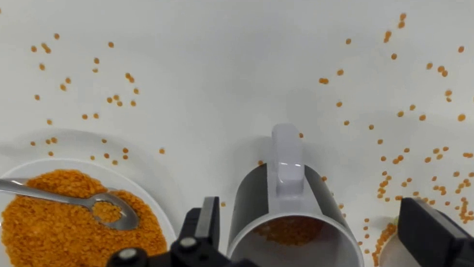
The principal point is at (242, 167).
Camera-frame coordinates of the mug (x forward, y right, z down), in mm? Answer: 300, 45, 61
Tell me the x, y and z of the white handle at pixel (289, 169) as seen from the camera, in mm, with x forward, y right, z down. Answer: 201, 28, 1
